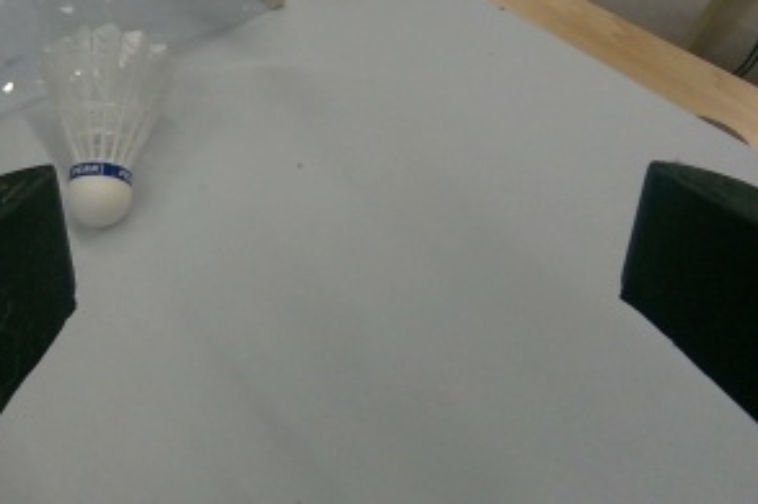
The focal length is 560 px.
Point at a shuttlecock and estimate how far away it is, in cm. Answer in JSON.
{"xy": [104, 117], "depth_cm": 23.6}
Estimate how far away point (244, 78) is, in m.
0.314
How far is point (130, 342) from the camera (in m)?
0.213
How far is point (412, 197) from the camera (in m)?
0.269
